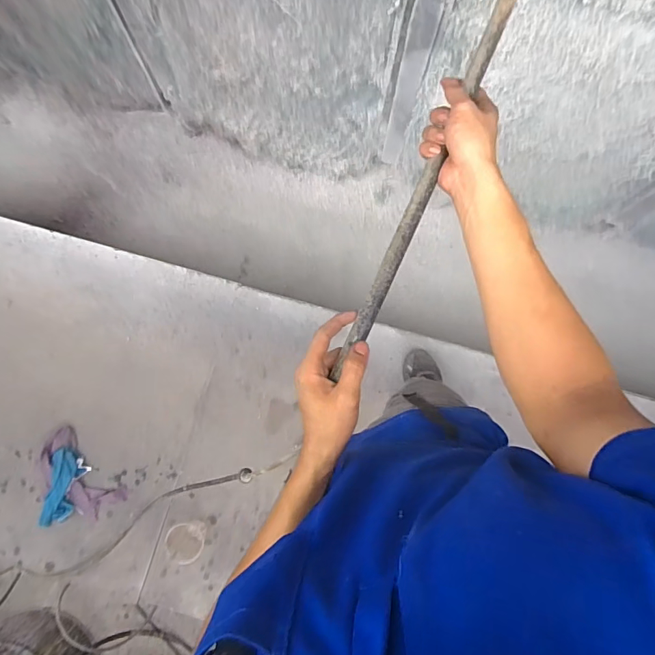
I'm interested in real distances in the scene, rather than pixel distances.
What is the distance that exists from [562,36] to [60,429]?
6.616 feet

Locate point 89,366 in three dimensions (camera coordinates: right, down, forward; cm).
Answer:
(-84.8, 13.9, 157.4)

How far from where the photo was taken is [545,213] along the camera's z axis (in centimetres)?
224.9

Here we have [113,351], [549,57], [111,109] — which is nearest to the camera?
[549,57]

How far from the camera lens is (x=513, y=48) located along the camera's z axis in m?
1.428

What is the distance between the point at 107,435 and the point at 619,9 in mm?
1971

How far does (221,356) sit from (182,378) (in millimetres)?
158

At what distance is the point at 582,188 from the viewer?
1.984m

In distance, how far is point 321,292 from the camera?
2.411 m

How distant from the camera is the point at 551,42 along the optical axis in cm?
136.3

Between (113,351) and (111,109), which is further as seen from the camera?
(111,109)

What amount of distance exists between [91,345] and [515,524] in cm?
164.5

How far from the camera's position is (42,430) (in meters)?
1.539

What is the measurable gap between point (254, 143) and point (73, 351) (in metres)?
1.320

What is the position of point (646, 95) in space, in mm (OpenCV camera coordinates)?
(1003, -731, 1450)

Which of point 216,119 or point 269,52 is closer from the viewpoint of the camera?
point 269,52

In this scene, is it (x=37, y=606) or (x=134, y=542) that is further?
(x=37, y=606)

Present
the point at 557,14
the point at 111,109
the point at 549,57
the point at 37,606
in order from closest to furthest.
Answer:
the point at 557,14
the point at 549,57
the point at 37,606
the point at 111,109

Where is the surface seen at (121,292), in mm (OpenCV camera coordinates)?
(-765, -128, 1645)

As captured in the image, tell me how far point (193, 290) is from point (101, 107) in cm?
148.1

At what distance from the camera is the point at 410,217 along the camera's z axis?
503mm

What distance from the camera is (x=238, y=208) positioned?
2.345 metres

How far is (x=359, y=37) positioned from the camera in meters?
1.545
